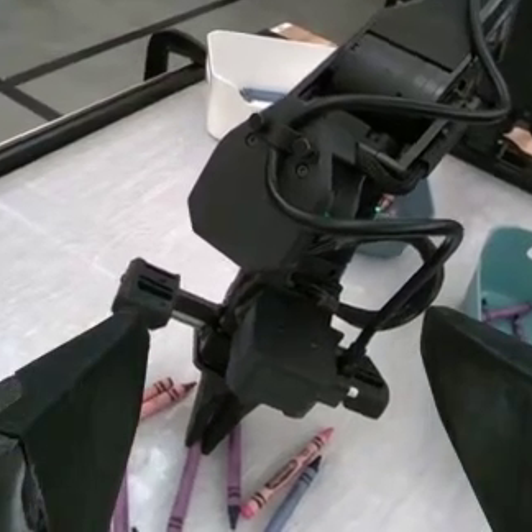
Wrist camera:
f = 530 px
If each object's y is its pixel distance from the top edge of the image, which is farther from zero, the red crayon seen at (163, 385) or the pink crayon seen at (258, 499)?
The pink crayon
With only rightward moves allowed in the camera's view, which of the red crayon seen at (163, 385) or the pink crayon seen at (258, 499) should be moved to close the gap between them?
The red crayon
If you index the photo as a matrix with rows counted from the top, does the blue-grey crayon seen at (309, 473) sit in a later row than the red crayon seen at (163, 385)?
Yes
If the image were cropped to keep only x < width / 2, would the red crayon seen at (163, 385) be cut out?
No
